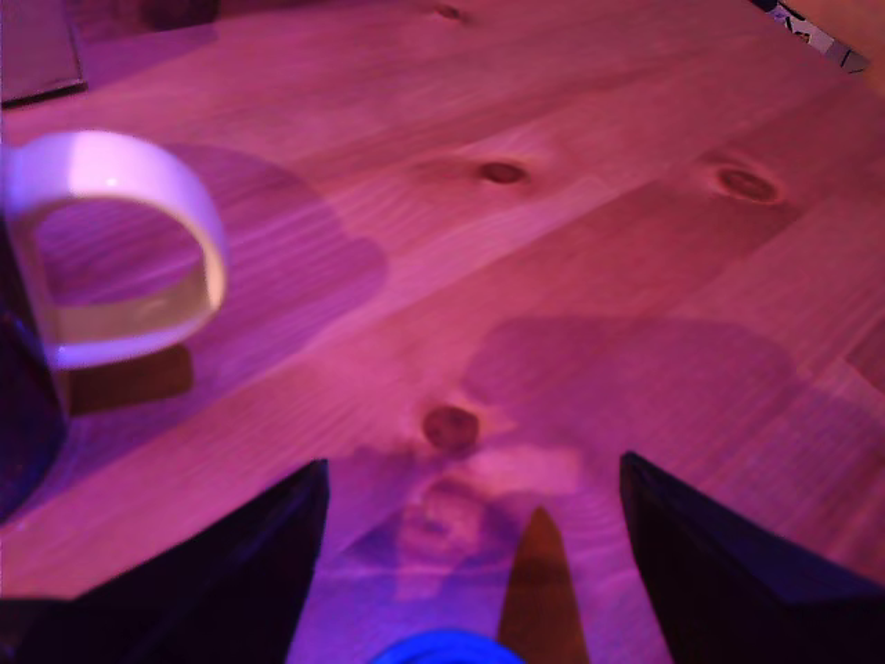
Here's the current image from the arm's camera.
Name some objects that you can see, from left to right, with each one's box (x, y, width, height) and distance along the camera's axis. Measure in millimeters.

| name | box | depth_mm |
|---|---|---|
| mug with white handle | [0, 130, 230, 390] | 110 |
| box | [0, 0, 86, 107] | 175 |

